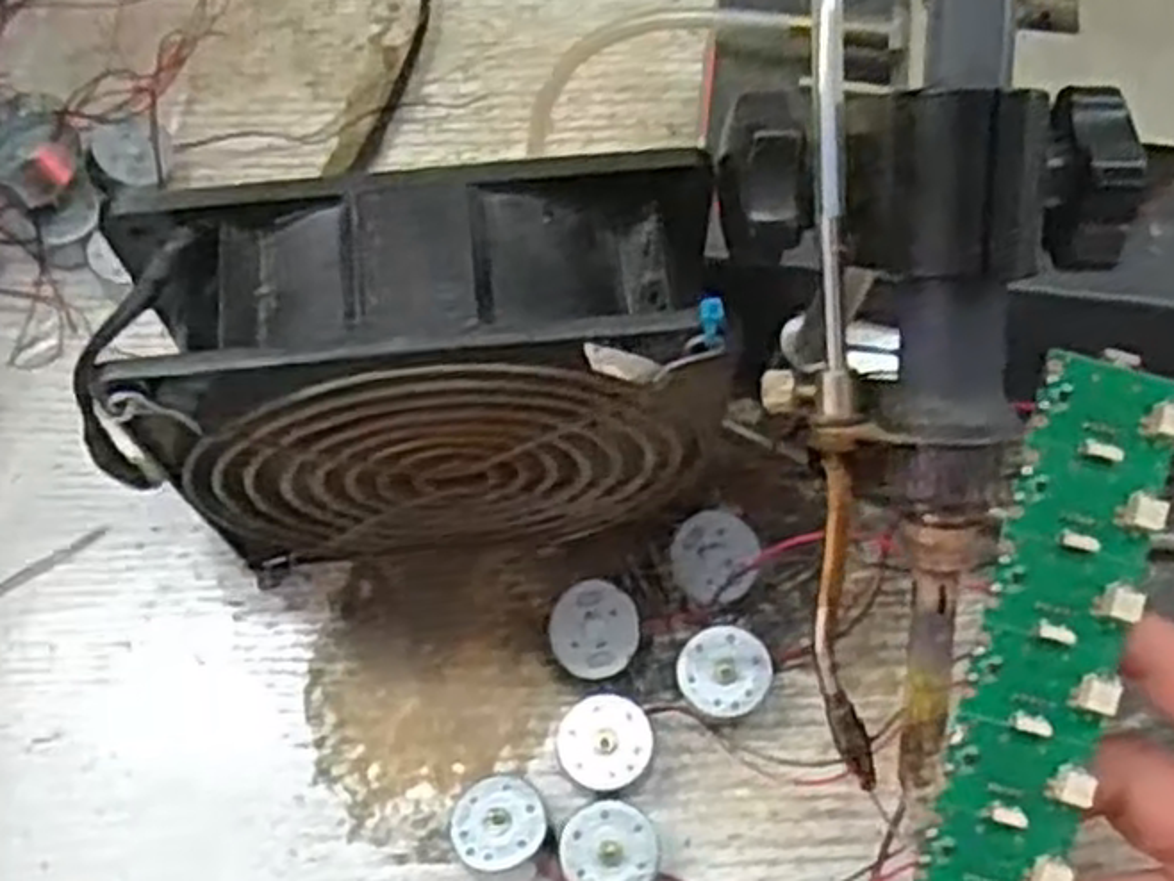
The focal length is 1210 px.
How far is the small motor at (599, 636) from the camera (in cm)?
31.1
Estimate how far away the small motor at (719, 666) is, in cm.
31.0
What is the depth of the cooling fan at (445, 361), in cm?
28.0
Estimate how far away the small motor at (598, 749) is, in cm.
30.4
